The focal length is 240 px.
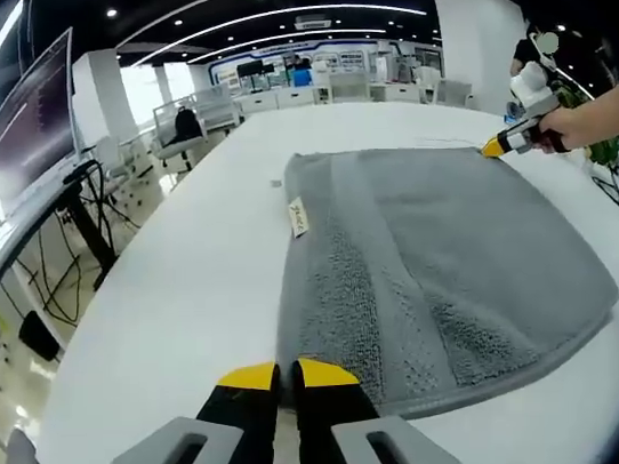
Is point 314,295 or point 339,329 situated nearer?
point 339,329

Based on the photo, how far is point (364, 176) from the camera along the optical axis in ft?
0.941

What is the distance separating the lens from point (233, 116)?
7.852 ft

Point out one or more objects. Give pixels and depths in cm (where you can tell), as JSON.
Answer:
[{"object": "monitor", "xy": [37, 117]}, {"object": "small label", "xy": [297, 216], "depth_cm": 24.3}, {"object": "white table", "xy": [179, 305], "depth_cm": 17.0}, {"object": "grey towel", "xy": [442, 260], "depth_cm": 16.2}]

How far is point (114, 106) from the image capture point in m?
2.563

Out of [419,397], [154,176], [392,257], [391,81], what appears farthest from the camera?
[154,176]

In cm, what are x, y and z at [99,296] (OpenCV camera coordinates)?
(-23.1, 6.6, 18.6)

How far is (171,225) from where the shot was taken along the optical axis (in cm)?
27.6

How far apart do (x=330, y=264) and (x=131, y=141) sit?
3.703 meters

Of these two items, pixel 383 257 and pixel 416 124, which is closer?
pixel 383 257

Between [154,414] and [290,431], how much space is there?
9.0 cm

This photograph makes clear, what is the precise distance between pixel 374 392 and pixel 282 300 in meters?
0.090

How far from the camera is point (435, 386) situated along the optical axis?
0.093 m

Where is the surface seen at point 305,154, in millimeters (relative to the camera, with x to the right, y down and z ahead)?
(-6, -130, 394)

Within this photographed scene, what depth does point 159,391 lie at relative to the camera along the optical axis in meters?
0.110

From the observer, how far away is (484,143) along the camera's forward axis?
0.435 m

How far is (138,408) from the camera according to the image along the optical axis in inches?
3.82

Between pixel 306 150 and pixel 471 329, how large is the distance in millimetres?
385
